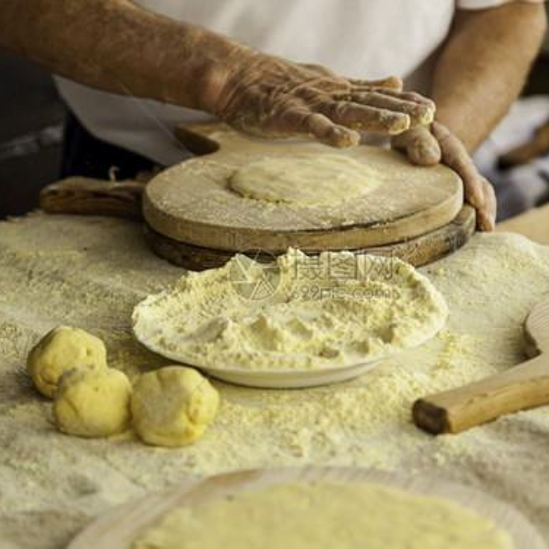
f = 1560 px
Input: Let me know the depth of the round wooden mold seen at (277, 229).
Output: 51.7in or so.
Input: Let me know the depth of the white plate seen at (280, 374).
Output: 43.4in or so.
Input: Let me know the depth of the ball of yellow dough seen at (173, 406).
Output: 41.5in or so.
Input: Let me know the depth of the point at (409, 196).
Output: 54.3in or so.
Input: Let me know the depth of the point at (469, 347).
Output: 47.1in or so.
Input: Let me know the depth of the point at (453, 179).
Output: 56.1in or so.
